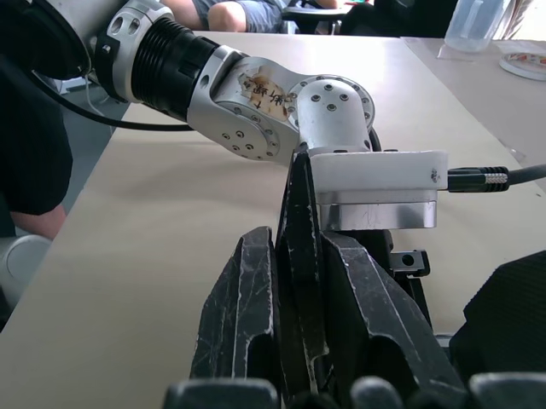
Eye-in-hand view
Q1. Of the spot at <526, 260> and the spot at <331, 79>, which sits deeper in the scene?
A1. the spot at <331, 79>

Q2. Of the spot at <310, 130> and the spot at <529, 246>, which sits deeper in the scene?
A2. the spot at <529, 246>

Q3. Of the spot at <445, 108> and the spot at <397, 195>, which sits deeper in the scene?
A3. the spot at <445, 108>

